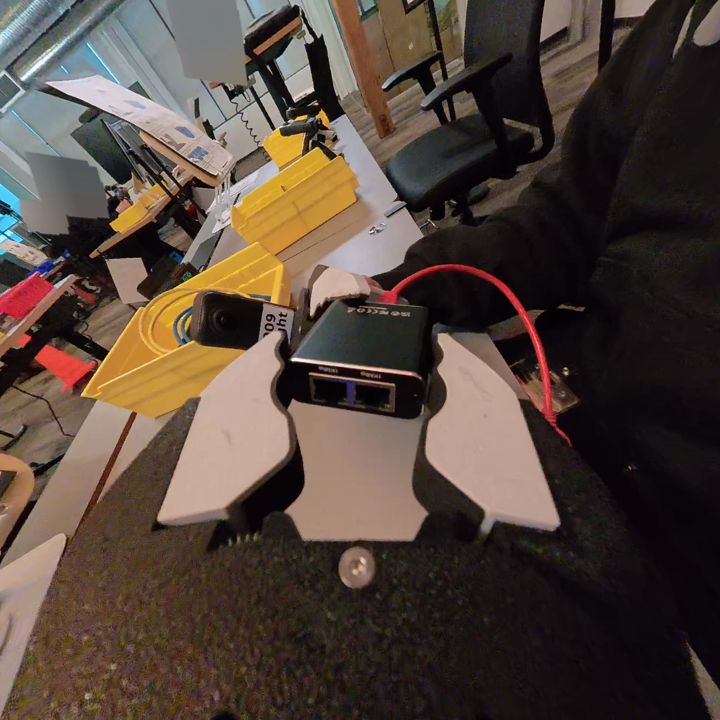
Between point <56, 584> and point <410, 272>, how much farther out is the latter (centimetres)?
Something like 27 cm.
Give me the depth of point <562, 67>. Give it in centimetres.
It's about 251 cm away.
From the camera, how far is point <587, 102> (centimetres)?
27 cm from the camera.
